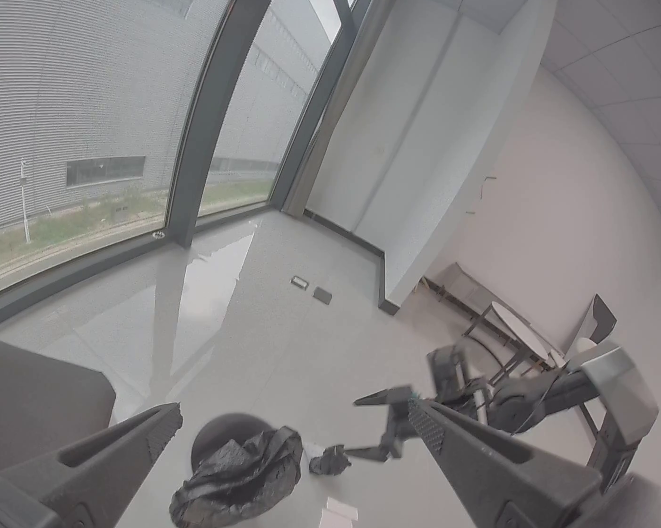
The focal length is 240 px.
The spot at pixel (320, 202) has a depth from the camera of two hundred eighty-seven centimetres.
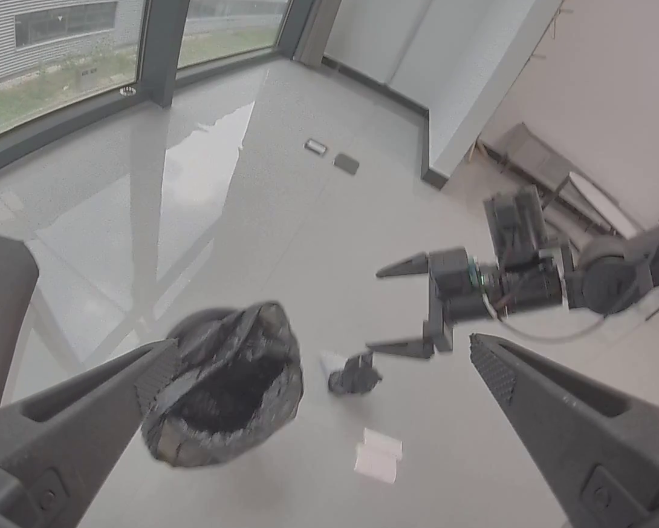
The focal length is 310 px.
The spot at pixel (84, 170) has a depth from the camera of eighty-one centimetres.
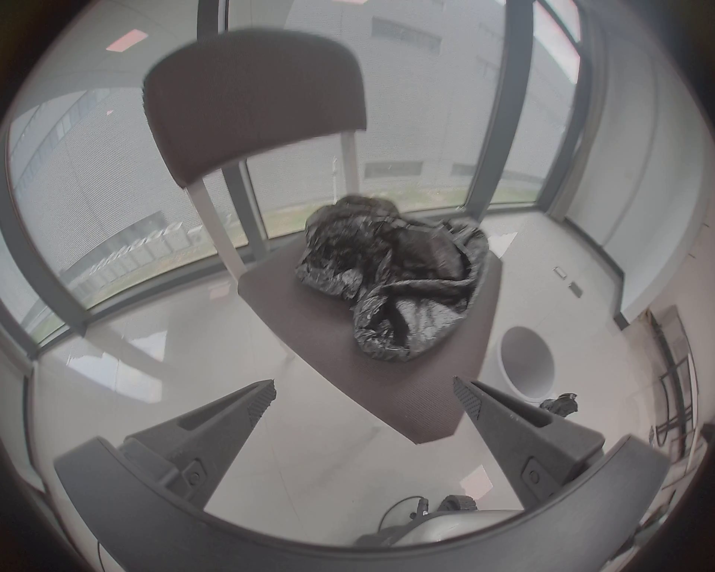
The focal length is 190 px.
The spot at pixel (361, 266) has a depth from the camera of twenty-six centimetres.
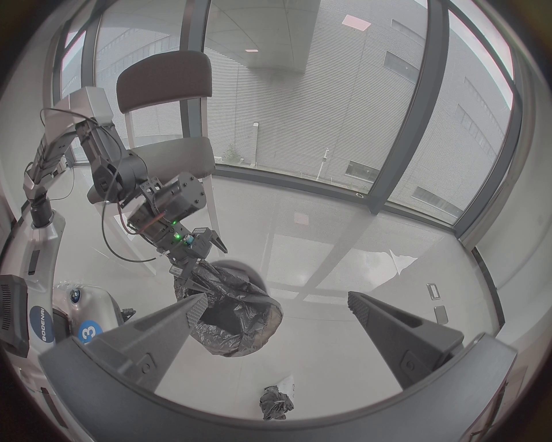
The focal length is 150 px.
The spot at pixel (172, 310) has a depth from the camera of five centimetres.
